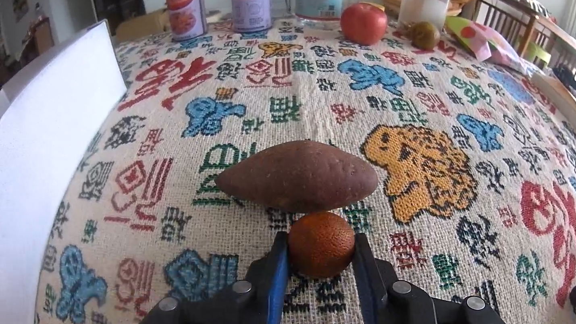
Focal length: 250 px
Q1. If you set aside whichever of the red apple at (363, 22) and the orange at (321, 239) is farther from the camera, is the orange at (321, 239) what remains?
Options: no | yes
A1. yes

Q2. Would the orange at (321, 239) need a longer hook than the red apple to pull it in to the camera?
Options: yes | no
A2. no

